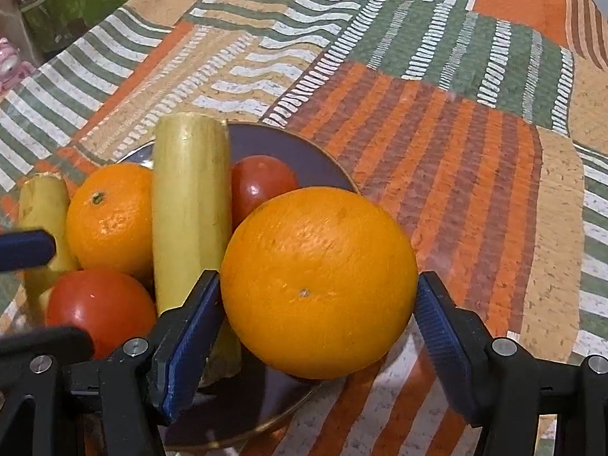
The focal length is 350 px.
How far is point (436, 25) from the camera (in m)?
0.295
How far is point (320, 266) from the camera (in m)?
0.094
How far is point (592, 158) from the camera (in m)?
0.202
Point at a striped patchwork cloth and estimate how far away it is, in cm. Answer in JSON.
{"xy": [468, 169], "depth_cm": 19.5}
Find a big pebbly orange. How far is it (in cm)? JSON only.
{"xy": [319, 282], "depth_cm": 9.3}
